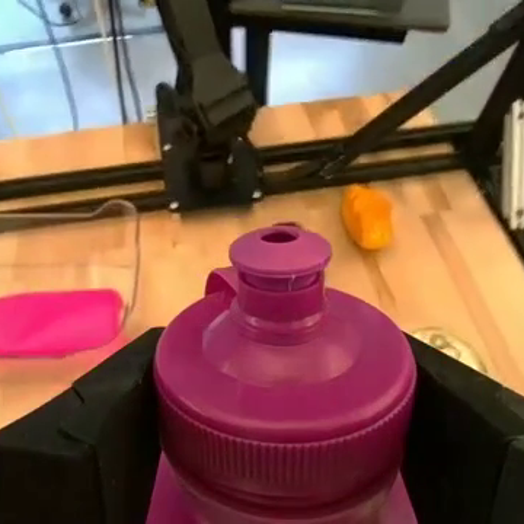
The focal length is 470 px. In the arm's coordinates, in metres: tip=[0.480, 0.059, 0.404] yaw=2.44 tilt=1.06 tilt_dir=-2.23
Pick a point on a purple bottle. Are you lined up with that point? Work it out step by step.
Purple bottle: at (281, 390)
Where the gripper would land if it went straight down: (261, 347)
Gap right in the image ≈ 0.004 m
Gap up in the image ≈ -0.017 m
Image right, in the arm's axes = (cos(yaw), sin(yaw)) = (cos(2.44), sin(2.44)) = (-0.764, 0.645)
Image up, in the arm's axes = (-sin(yaw), cos(yaw)) = (-0.645, -0.764)
Move = gap right * image right + gap up * image up = 0.004 * (-0.764, 0.645) + (-0.017) * (-0.645, -0.764) = (0.008, 0.016) m
New position = tip + move = (0.480, 0.059) + (0.008, 0.016) = (0.488, 0.075) m
Distance to move = sqrt(0.008^2 + 0.016^2) = 0.018 m
Lined up (within 0.02 m)? 0.018 < 0.02, so yes
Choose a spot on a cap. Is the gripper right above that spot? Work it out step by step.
Cap: at (173, 422)
Where the gripper would land if it went straight down: (261, 347)
Gap right in the image ≈ -0.017 m
Gap up in the image ≈ -0.021 m
Image right, in the arm's axes = (cos(yaw), sin(yaw)) = (cos(2.44), sin(2.44)) = (-0.764, 0.645)
Image up, in the arm's axes = (-sin(yaw), cos(yaw)) = (-0.645, -0.764)
Move = gap right * image right + gap up * image up = -0.017 * (-0.764, 0.645) + (-0.021) * (-0.645, -0.764) = (0.027, 0.005) m
New position = tip + move = (0.480, 0.059) + (0.027, 0.005) = (0.507, 0.064) m
Distance to move = sqrt(0.027^2 + 0.005^2) = 0.027 m
Lined up (within 0.02 m)? 0.027 >= 0.02, so no
